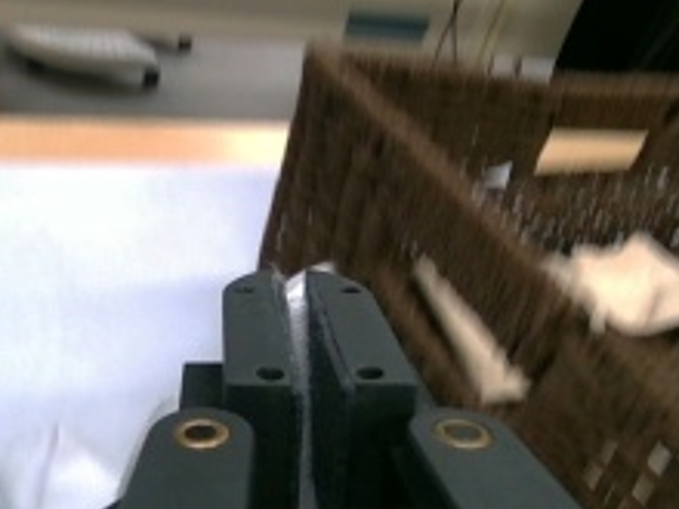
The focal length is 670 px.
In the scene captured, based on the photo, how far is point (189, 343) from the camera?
0.298 metres

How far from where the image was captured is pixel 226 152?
0.468 meters

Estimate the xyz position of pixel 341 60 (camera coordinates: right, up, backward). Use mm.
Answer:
(-1, 84, -299)

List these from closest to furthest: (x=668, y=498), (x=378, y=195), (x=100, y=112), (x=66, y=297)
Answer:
(x=668, y=498) < (x=378, y=195) < (x=66, y=297) < (x=100, y=112)

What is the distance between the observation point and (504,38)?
5.929 feet

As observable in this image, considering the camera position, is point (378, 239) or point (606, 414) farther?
point (378, 239)

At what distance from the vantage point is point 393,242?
0.240 metres

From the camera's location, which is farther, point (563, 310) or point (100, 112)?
point (100, 112)

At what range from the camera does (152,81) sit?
6.558 feet

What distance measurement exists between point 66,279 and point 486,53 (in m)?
1.661

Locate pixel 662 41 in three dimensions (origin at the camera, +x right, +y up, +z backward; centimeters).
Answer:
(63.9, 42.9, -151.5)

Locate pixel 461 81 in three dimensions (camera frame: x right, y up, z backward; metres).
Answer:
(0.055, 0.081, -0.336)

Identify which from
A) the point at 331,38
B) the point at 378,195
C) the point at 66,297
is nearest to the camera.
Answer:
the point at 378,195

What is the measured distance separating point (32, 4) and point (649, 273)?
1.282 metres

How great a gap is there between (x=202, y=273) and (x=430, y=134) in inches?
5.24

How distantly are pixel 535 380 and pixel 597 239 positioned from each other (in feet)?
0.934

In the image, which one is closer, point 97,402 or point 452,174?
point 452,174

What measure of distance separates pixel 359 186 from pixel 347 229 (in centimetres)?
1.9

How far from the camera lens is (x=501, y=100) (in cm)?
35.3

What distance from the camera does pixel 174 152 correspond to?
0.452m

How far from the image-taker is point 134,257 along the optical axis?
337 millimetres

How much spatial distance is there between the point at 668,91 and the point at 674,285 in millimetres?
111

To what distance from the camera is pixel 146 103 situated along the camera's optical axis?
187.8 cm
